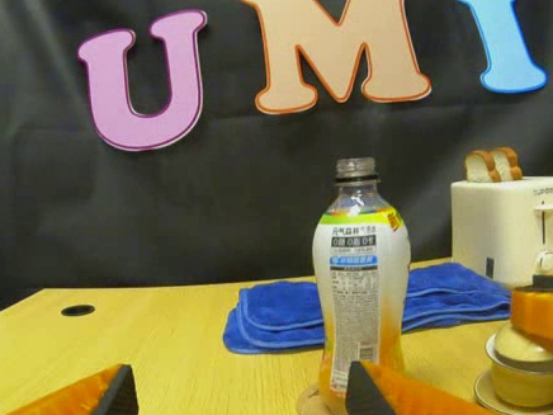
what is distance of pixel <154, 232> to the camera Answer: Around 744 millimetres.
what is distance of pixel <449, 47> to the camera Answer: Around 762 millimetres.
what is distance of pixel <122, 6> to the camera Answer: Around 704 millimetres.
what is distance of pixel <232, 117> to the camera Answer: Around 741 millimetres.
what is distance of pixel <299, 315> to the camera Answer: Around 432 millimetres.
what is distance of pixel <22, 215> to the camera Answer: Around 659 millimetres.
